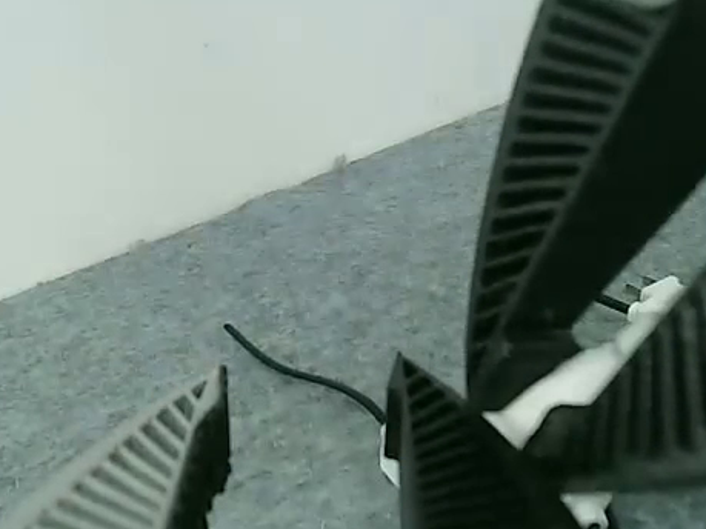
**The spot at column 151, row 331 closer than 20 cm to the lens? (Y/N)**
N

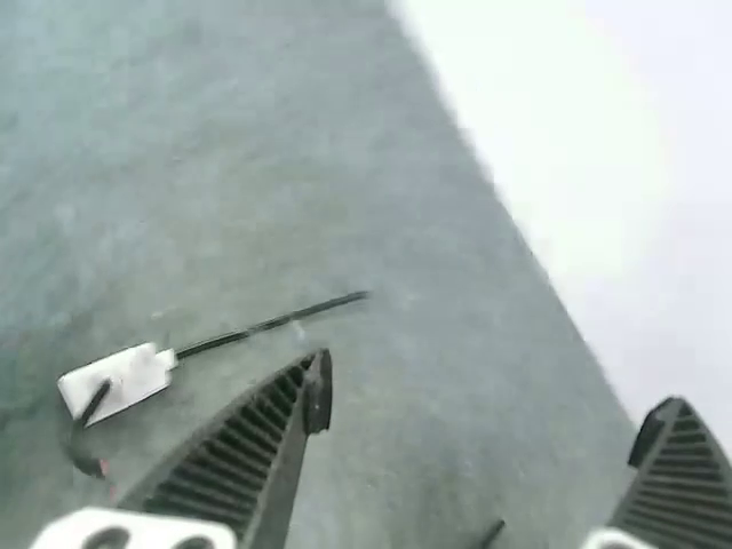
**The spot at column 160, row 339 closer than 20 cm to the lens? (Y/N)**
N

